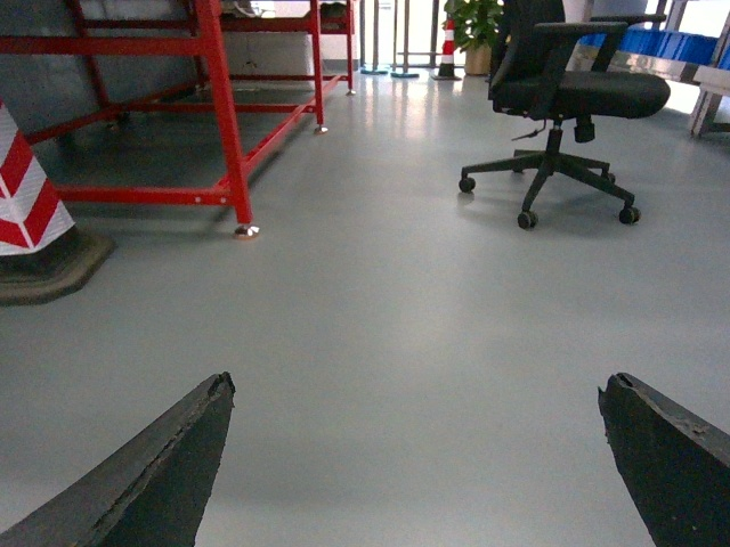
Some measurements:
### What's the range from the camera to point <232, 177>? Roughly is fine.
around 137 centimeters

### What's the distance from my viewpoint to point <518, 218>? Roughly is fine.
around 157 centimeters

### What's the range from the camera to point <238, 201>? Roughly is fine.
around 142 centimeters

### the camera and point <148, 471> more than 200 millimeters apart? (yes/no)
no

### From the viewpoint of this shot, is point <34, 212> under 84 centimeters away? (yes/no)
no

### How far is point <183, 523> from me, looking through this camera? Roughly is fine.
around 8 centimeters

